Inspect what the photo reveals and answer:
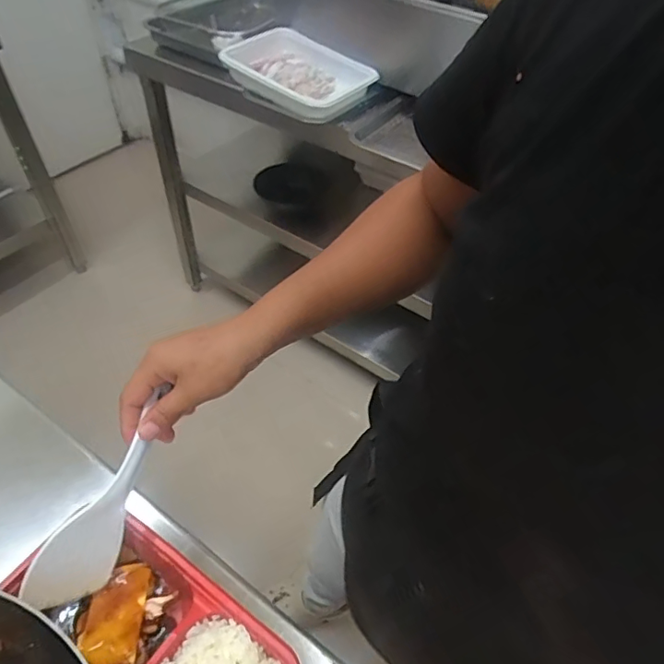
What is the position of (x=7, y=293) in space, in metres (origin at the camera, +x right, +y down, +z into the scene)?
(-1.018, -0.120, 1.614)

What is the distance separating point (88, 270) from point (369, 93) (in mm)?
1205

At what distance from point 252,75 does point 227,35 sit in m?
0.152

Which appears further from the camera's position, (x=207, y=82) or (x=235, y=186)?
(x=235, y=186)

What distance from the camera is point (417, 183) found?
15.86 inches

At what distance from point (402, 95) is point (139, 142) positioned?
5.947 feet

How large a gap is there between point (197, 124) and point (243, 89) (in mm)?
378

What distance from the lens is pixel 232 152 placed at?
1501mm

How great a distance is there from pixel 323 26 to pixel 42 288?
3.896ft

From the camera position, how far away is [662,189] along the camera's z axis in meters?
0.270

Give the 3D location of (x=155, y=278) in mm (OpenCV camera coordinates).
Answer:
(-598, -180, 1740)

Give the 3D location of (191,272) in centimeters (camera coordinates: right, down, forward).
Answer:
(-44.0, -18.6, 160.7)

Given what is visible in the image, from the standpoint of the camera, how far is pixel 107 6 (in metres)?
1.998

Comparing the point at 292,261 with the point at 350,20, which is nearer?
the point at 350,20

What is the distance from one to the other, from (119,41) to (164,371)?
233.1 cm

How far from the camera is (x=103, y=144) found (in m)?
2.287

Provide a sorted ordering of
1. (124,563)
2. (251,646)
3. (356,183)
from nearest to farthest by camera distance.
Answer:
1. (251,646)
2. (124,563)
3. (356,183)

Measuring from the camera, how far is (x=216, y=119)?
1385 mm

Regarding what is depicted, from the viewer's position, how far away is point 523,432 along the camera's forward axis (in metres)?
0.312

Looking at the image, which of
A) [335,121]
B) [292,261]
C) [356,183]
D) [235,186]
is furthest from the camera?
[292,261]

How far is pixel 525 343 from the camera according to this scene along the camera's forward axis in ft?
1.037

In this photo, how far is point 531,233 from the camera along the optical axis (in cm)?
29.7

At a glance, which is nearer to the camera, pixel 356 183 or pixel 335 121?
pixel 335 121
